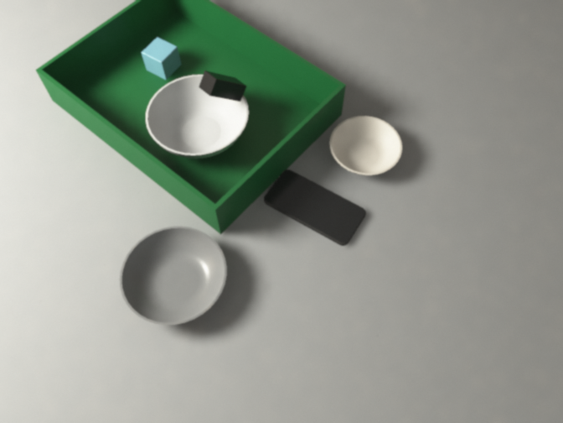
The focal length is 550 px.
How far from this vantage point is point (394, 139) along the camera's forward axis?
884 mm

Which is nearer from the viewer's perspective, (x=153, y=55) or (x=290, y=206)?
(x=290, y=206)

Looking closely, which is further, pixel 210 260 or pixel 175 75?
pixel 175 75

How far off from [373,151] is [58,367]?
0.564 metres

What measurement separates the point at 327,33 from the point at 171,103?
0.334 m

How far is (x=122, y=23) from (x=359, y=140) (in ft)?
1.524

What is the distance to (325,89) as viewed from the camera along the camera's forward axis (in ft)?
2.973

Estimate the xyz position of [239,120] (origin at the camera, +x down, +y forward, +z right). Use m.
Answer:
(-0.149, 0.897, -0.069)

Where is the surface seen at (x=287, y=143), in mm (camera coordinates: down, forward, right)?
(-102, 826, 10)

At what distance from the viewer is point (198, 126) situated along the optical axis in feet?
3.012

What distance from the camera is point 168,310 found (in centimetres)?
76.1

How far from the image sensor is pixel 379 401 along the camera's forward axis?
708 millimetres

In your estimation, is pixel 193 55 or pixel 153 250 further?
pixel 193 55

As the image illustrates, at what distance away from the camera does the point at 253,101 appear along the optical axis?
3.115 feet

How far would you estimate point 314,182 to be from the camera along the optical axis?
2.831 ft

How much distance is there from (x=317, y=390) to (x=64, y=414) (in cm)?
32.5

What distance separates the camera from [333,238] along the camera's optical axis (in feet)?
2.671
